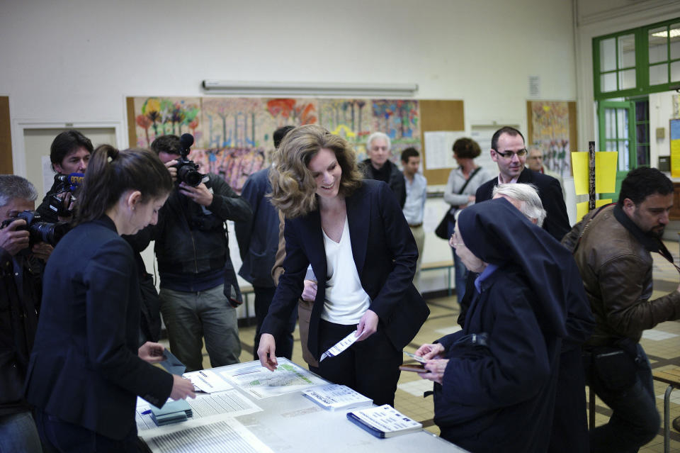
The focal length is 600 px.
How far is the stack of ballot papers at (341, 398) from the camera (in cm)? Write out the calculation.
Edge pixels: (305, 397), (367, 397)
Physical size ≈ 20.7 cm
Apparent size = 367 - 305 = 62 px
Depth = focal length × physical size / apparent size = 600 × 20.7 / 62 = 200.3 cm
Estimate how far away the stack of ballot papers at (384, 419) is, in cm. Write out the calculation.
Edge pixels: (346, 414), (422, 427)
Physical size ≈ 22.6 cm
Apparent size = √((422 - 346)² + (427 - 414)²) = 77 px
Depth = focal length × physical size / apparent size = 600 × 22.6 / 77 = 176.1 cm
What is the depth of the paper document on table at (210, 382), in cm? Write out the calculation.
Edge pixels: (183, 375), (232, 388)
Physical size ≈ 19.4 cm
Apparent size = √((232 - 183)² + (388 - 375)²) = 51 px
Depth = focal length × physical size / apparent size = 600 × 19.4 / 51 = 228.2 cm
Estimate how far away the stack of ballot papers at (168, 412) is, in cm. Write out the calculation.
Edge pixels: (150, 416), (191, 407)
Physical size ≈ 13.1 cm
Apparent size = √((191 - 150)² + (416 - 407)²) = 42 px
Depth = focal length × physical size / apparent size = 600 × 13.1 / 42 = 187.1 cm
